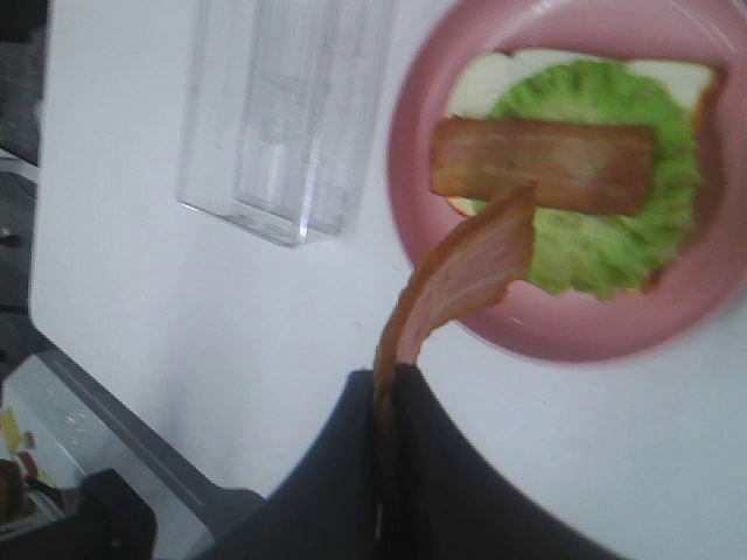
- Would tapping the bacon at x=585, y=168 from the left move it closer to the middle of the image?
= no
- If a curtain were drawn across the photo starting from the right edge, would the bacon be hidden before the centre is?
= yes
